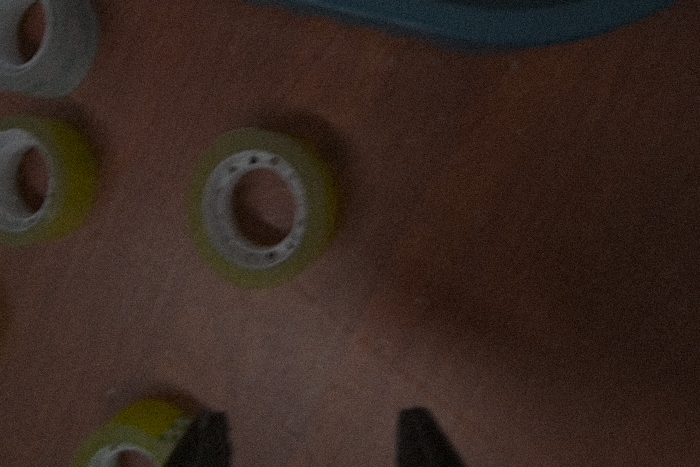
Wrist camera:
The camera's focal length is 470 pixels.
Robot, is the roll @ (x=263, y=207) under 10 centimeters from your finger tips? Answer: Yes.
